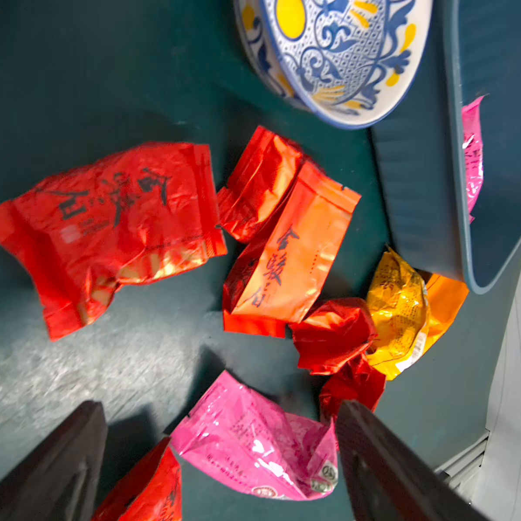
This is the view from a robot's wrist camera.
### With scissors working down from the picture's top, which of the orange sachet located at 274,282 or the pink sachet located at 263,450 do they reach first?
the orange sachet

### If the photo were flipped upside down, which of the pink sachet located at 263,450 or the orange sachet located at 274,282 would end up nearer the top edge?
the pink sachet

